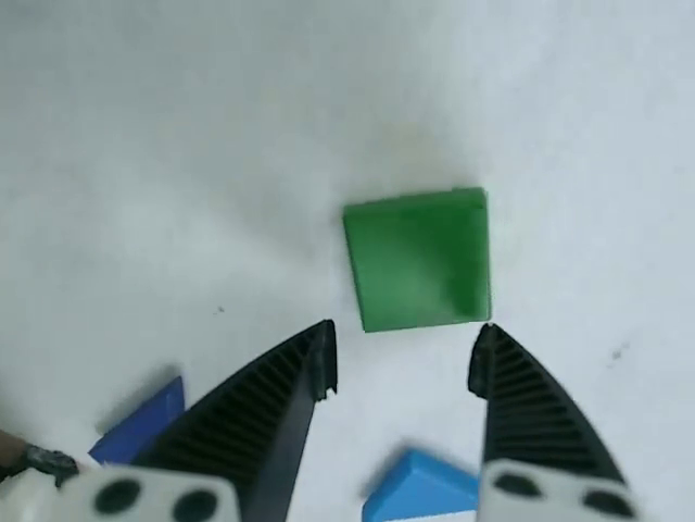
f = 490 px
how wide is the green square at (x=418, y=259), more than 3 in? True or false? -> False
How far does the camera sit from the green square at (x=418, y=259)? Report lengths in inches. Roughly is fine. Reply in plain English. -> From where the picture was taken, the green square at (x=418, y=259) is about 5 in away.
What's the depth of the white table at (x=163, y=131) in this frame? Report lengths in inches. Roughly is fine. Reply in plain English. -> The depth of the white table at (x=163, y=131) is 5 in.
Please compute the straight-line distance between the white table at (x=163, y=131) and the green square at (x=418, y=259). Report lengths in inches. Roughly is fine. Reply in plain English. -> Measured point to point, the white table at (x=163, y=131) and the green square at (x=418, y=259) are 3 in apart.
